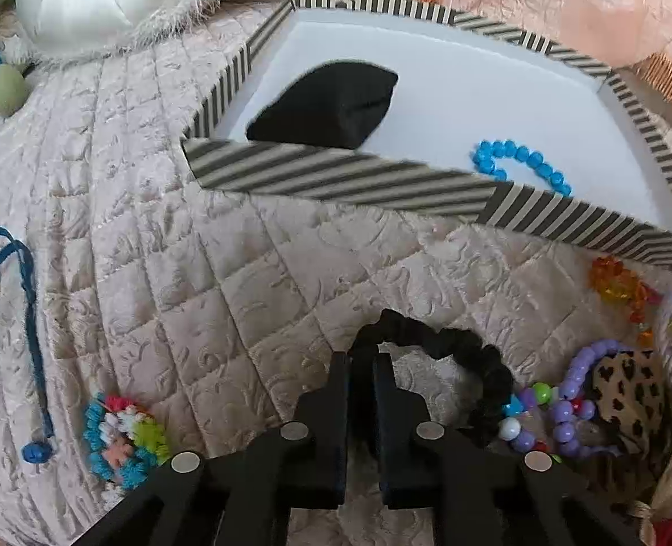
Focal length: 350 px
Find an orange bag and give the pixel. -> not in the image
Does the black scrunchie lie beyond 7 in of the camera? Yes or no? -> no
What is the Euclidean distance between the quilt seen at (x=145, y=249) and the spot at (x=281, y=153)? (in inches) -> 3.2
